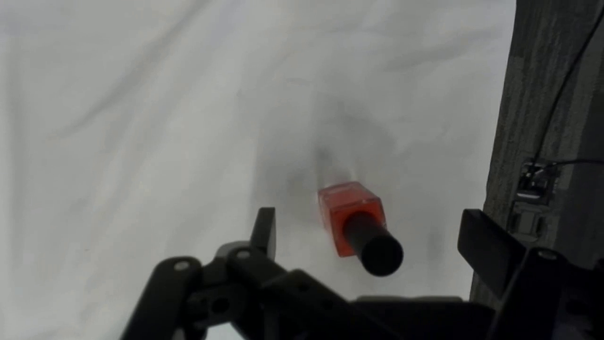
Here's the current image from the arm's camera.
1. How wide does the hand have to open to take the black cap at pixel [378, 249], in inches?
0.6in
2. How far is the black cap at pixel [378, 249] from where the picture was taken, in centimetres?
13.7cm
